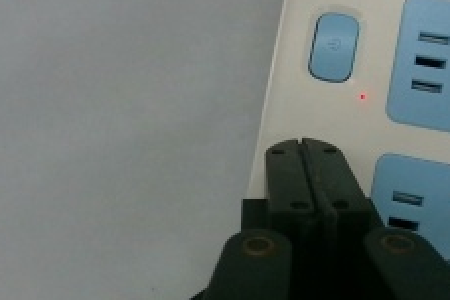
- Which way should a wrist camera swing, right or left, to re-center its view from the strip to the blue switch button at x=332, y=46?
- left
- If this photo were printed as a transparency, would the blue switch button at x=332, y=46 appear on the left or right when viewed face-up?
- right
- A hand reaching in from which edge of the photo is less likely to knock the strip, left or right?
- left
